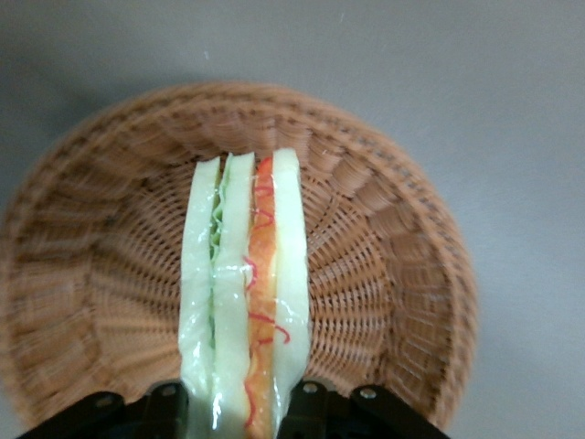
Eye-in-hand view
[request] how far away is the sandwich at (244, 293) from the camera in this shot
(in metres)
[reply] 0.127 metres
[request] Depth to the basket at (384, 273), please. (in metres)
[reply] 0.251 metres
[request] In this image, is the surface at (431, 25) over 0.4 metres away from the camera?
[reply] no
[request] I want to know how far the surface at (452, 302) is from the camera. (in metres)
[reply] 0.210 metres
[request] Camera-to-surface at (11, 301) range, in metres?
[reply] 0.214 metres
